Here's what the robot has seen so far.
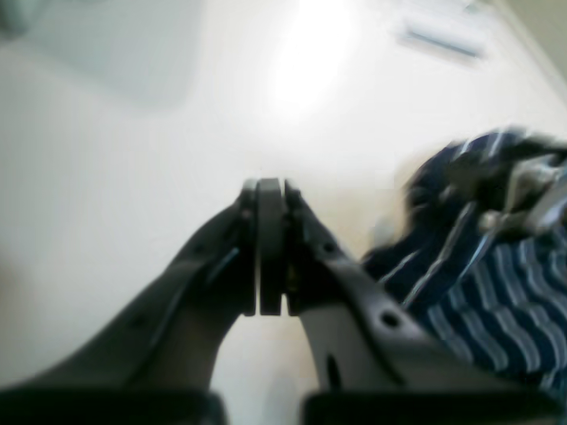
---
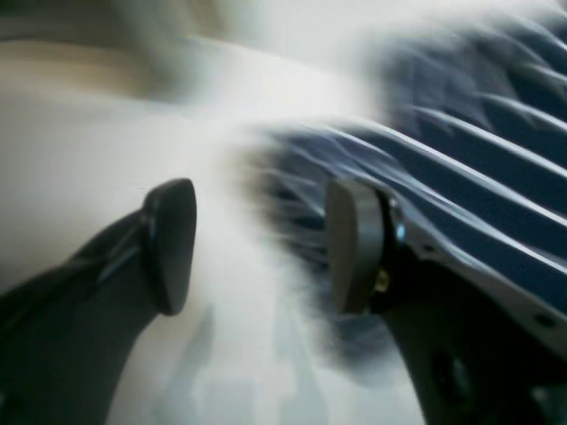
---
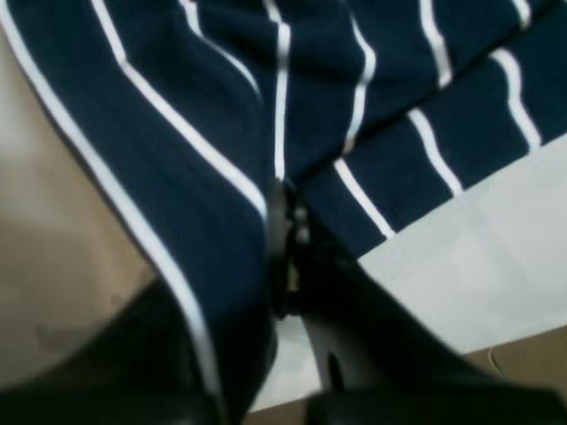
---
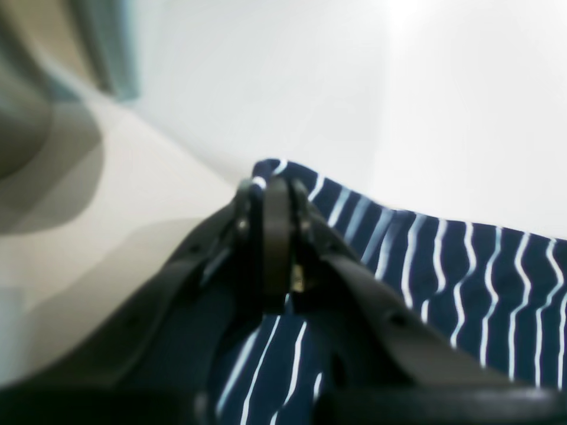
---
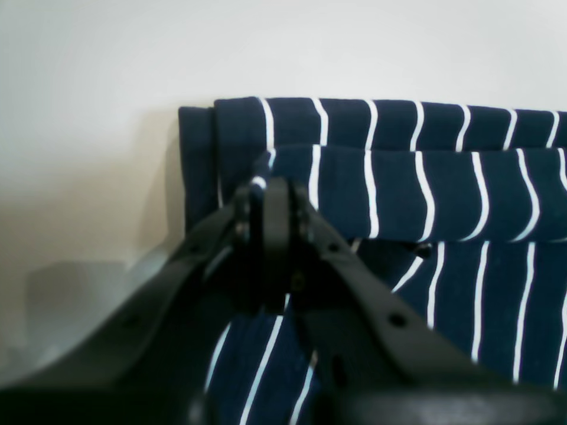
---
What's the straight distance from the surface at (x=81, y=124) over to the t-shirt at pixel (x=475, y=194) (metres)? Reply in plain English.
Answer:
From the surface at (x=81, y=124) to the t-shirt at pixel (x=475, y=194) it is 0.191 m.
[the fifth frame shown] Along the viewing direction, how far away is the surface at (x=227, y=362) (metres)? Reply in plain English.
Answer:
The camera sees the surface at (x=227, y=362) at a depth of 0.150 m.
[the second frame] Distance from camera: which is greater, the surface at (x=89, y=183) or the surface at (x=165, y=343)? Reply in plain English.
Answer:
Ranking the surface at (x=89, y=183) and the surface at (x=165, y=343) by depth, the farther comes out as the surface at (x=89, y=183).
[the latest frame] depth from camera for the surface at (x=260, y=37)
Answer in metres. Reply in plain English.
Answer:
The distance between the lens and the surface at (x=260, y=37) is 0.160 m.
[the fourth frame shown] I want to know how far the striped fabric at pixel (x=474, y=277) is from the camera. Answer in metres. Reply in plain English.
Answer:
The striped fabric at pixel (x=474, y=277) sits 0.239 m from the camera.
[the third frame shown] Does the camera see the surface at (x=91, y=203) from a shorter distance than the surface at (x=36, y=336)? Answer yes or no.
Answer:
Yes
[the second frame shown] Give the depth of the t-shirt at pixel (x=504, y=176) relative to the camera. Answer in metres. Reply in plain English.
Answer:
The t-shirt at pixel (x=504, y=176) appears at a camera distance of 0.248 m.
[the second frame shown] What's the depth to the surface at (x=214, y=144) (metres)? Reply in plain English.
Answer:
The distance between the camera and the surface at (x=214, y=144) comes out to 0.336 m.
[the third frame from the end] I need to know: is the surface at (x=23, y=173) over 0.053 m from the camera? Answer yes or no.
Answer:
Yes
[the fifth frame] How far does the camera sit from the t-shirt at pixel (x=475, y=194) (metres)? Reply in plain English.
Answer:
In camera coordinates, the t-shirt at pixel (x=475, y=194) has a depth of 0.152 m.
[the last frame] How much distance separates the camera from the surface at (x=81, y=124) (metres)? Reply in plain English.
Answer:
The depth of the surface at (x=81, y=124) is 0.154 m.
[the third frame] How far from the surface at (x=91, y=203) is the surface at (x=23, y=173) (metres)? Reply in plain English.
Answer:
A string stretched from the surface at (x=23, y=173) to the surface at (x=91, y=203) would measure 0.028 m.
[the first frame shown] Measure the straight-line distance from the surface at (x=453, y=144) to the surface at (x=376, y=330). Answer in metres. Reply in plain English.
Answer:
A straight line from the surface at (x=453, y=144) to the surface at (x=376, y=330) would be 0.447 m long.
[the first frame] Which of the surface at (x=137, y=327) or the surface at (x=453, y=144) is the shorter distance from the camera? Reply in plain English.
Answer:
Of the surface at (x=137, y=327) and the surface at (x=453, y=144), nearest the camera position is the surface at (x=137, y=327).
